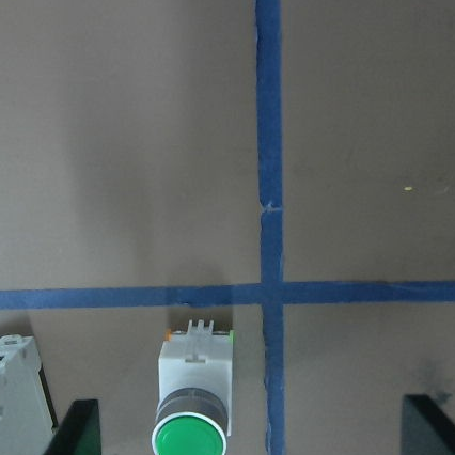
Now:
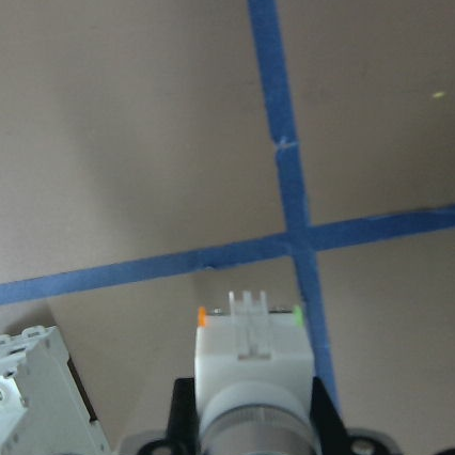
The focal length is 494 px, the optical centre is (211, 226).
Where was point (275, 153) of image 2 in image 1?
[260, 214]
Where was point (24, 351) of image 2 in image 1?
[3, 361]
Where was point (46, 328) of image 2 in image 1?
[23, 337]
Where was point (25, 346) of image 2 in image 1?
[3, 355]
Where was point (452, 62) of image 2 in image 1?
[426, 163]
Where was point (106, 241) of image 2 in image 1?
[94, 267]
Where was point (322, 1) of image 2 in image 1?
[324, 92]
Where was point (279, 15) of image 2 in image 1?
[285, 97]
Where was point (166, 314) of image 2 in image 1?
[138, 340]
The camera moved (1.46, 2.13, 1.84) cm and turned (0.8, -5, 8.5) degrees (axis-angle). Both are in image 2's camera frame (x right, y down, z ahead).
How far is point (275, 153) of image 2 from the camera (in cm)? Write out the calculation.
In image 1: (260, 214)
Lens distortion: small
With the camera's turn undone = (260, 214) rotated by (-0.8, 5, -8.5) degrees = (302, 210)
Disparity in y = 210 - 153 = 57 px
Pixels from centre = 210 - 226 = -16 px
Depth = (focal length × move down - pixels from centre × move ahead) / disparity = (494 × 2.13 - (-16) × 1.84) / 57 = (1052.22 - (-29.44)) / 57 = 1081.66 / 57 = 19.0 cm
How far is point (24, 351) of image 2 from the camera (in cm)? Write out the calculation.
In image 1: (3, 361)
Lens distortion: small
With the camera's turn undone = (3, 361) rotated by (-0.8, 5, -8.5) degrees = (73, 390)
Disparity in x = 73 - 24 = 49 px
Pixels from centre = 73 - 211 = -138 px
Depth = (focal length × move right - pixels from centre × move ahead) / disparity = (494 × 1.46 - (-138) × 1.84) / 49 = (721.24 - (-253.92)) / 49 = 975.16 / 49 = 19.9 cm
